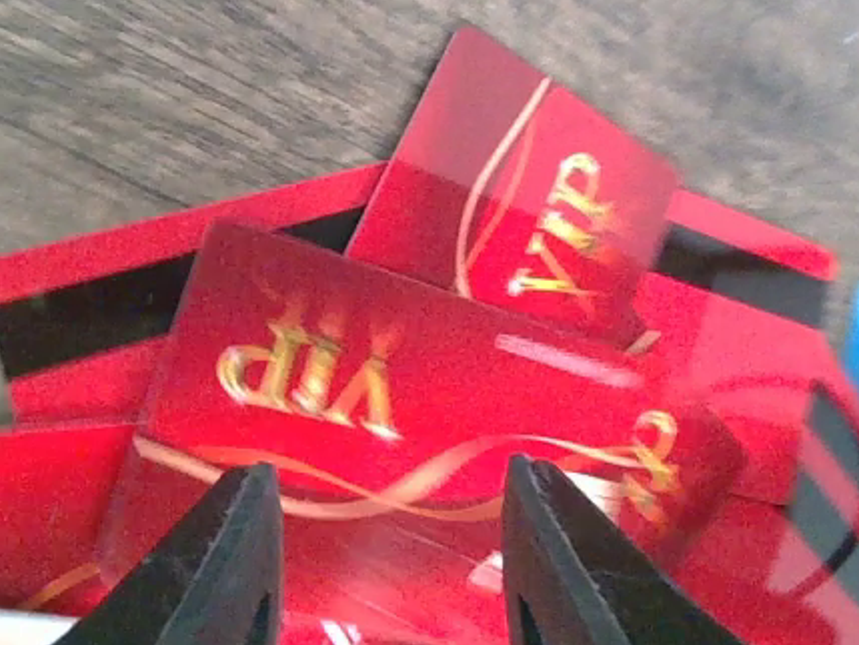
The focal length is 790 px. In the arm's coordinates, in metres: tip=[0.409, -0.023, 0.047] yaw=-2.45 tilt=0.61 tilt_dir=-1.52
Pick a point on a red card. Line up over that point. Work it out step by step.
Red card: pixel (515, 201)
Spot straight below the gripper: (331, 462)
Offset right in the picture ≈ 0.036 m
Offset up in the picture ≈ 0.040 m
Picture right, in the arm's axes = (cos(yaw), sin(yaw)) = (cos(-2.45), sin(-2.45)) = (-0.770, -0.638)
Picture up, in the arm's axes = (-sin(yaw), cos(yaw)) = (0.638, -0.770)
Move = offset right · picture right + offset up · picture up = 0.036 · (-0.770, -0.638) + 0.040 · (0.638, -0.770) = (-0.002, -0.054) m
New position = tip + move = (0.409, -0.023) + (-0.002, -0.054) = (0.407, -0.077) m
Length of the move = √((-0.002)² + (-0.054)²) = 0.054 m
Lined up before the move (within 0.02 m)? 0.054 ≥ 0.02, so no
